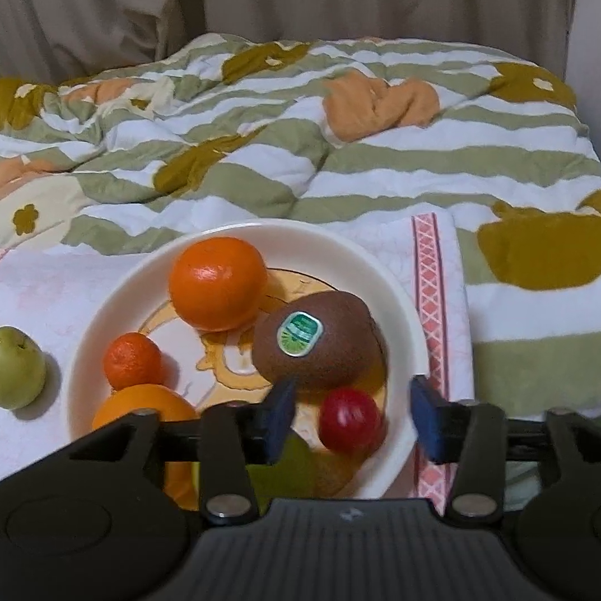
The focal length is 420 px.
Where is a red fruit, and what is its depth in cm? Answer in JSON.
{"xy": [350, 420], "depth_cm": 17.0}
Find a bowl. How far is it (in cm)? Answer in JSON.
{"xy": [400, 300], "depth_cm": 21.0}
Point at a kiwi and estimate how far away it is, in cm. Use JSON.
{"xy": [319, 339], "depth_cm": 18.7}
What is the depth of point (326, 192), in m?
0.630
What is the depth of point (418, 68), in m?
0.848
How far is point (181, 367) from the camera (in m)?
0.230
